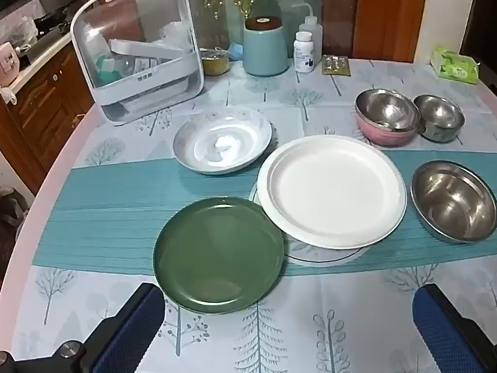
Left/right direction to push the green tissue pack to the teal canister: left.
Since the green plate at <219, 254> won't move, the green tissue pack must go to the left in the image to meet it.
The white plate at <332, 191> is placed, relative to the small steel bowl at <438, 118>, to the left in this shot.
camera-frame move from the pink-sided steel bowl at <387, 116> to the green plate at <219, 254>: 279 mm left, 230 mm down and 132 mm back
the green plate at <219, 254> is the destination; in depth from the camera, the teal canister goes closer
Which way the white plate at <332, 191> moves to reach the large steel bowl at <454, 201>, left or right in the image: right.
